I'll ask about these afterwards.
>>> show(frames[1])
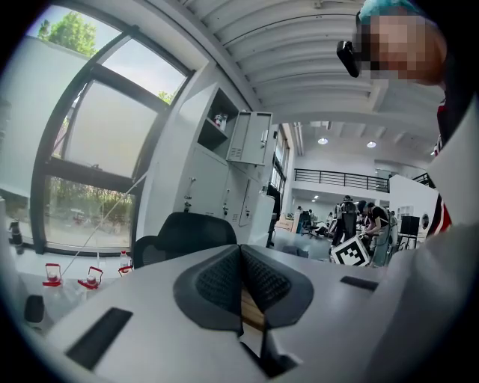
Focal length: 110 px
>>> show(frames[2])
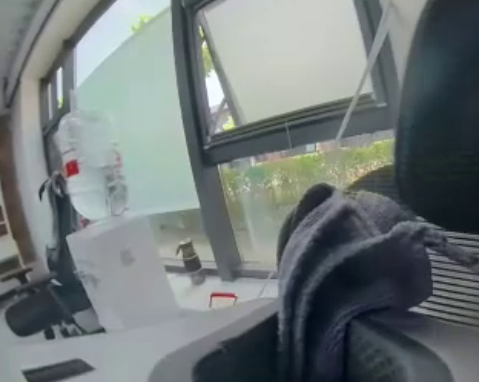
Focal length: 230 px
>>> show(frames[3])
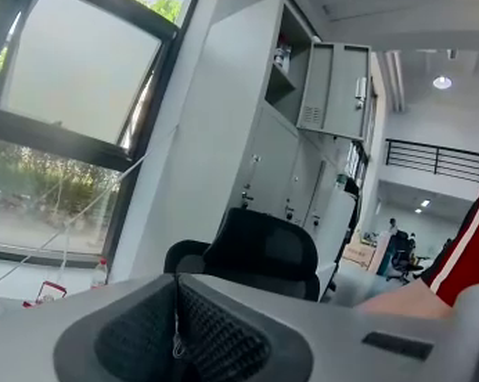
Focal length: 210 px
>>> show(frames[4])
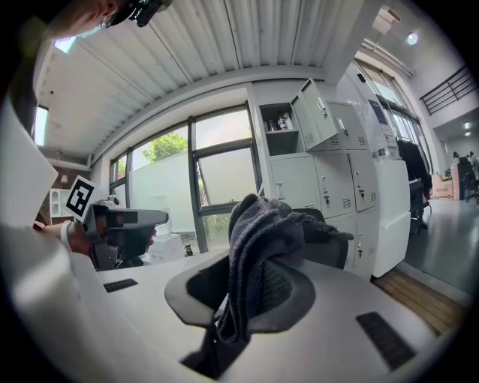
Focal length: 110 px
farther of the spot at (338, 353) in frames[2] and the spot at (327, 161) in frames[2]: The spot at (327, 161) in frames[2]
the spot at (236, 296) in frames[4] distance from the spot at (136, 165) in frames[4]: 9.6 ft
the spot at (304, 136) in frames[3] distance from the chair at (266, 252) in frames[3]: 1.8 ft
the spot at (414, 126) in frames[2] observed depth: 0.3 ft
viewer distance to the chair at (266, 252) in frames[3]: 2.1 ft
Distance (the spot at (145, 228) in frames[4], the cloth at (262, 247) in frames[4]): 0.6 ft
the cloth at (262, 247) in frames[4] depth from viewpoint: 0.3 ft
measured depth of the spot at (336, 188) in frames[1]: 16.0 ft
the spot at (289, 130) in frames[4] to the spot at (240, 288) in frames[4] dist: 3.2 ft
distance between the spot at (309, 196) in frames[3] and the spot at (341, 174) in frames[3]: 1.9 ft
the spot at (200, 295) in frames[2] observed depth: 4.2 ft
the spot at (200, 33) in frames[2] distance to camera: 3.9 ft
